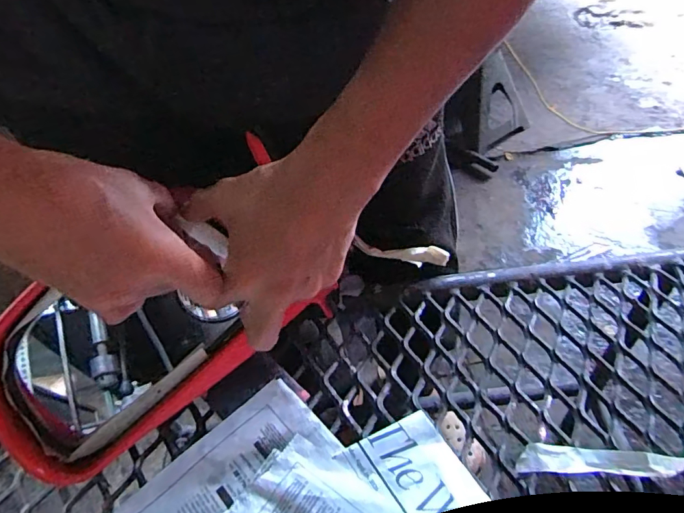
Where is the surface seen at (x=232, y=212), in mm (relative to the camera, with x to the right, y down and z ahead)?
(-62, -26, 274)

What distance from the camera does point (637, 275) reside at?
418 millimetres

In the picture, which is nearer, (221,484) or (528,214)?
(221,484)

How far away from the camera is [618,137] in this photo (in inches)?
57.00

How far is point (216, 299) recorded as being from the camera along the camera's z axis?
10.68 inches

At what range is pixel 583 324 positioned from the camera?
389 mm

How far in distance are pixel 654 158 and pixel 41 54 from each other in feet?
5.246

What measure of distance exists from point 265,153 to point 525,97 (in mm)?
1465

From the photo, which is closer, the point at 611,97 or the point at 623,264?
the point at 623,264

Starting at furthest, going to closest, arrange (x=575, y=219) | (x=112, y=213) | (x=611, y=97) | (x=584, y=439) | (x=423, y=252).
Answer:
(x=611, y=97) → (x=575, y=219) → (x=423, y=252) → (x=584, y=439) → (x=112, y=213)

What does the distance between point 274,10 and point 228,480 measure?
0.310 m

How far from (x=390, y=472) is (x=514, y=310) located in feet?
0.597

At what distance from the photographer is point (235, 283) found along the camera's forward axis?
0.881ft

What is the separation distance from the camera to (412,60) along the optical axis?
232 mm

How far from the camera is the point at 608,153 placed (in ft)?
4.693

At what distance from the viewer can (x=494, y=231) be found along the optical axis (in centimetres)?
118.2

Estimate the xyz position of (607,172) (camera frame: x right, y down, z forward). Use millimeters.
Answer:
(806, -256, 1355)

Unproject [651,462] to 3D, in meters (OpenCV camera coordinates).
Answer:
(0.209, 0.139, 0.298)

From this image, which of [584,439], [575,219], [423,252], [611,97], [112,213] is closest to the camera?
[112,213]

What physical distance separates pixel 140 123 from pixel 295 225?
0.149 meters

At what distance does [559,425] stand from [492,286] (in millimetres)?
135

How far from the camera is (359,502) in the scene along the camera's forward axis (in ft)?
0.990

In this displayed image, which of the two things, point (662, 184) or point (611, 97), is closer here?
point (662, 184)
